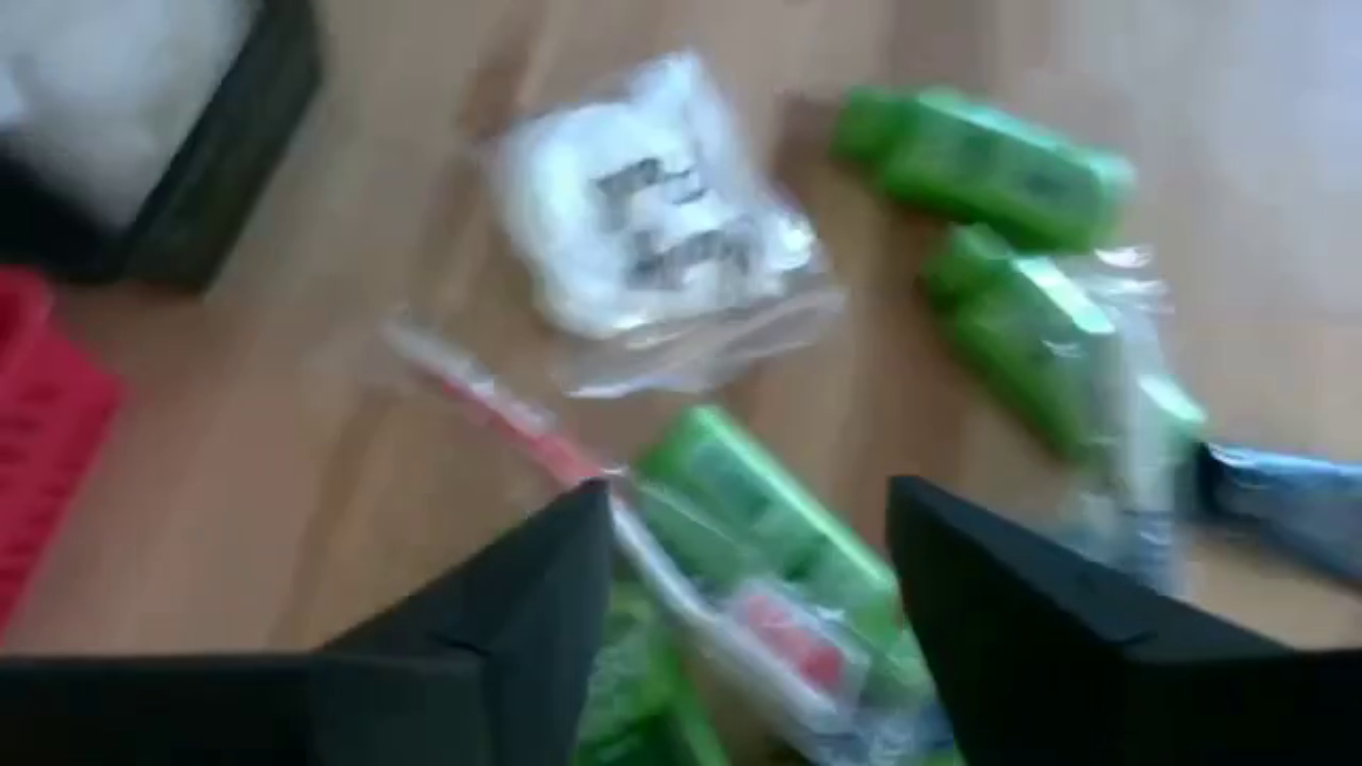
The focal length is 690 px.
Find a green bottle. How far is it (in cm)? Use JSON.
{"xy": [958, 158], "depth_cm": 21.4}
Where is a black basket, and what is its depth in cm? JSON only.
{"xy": [173, 245], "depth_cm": 17.6}
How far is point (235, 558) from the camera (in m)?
0.177
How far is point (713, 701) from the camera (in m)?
0.176
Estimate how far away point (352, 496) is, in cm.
18.5
